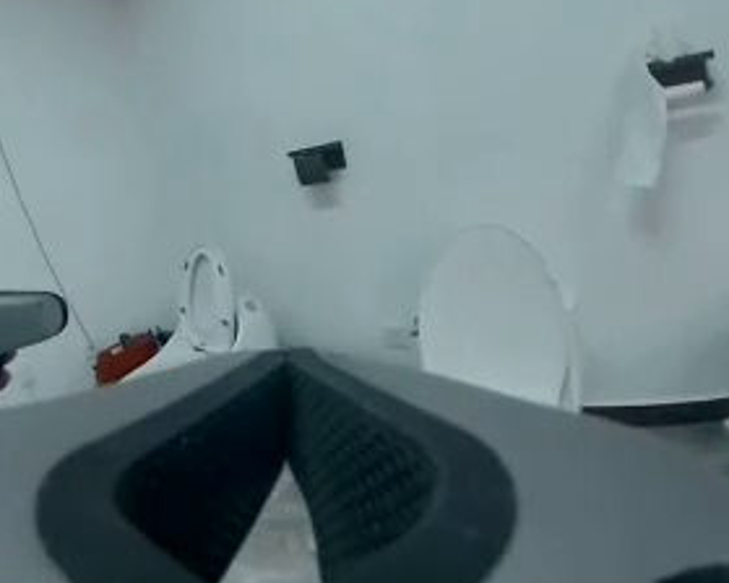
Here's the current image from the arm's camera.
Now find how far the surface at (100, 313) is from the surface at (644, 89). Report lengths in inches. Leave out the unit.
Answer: 89.3
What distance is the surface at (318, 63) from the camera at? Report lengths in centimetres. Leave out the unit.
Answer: 125.3
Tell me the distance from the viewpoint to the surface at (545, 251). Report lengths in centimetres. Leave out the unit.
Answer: 122.1
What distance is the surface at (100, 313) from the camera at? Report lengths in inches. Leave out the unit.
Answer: 66.8
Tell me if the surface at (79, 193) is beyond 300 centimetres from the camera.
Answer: no
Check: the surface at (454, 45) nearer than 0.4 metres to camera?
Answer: no
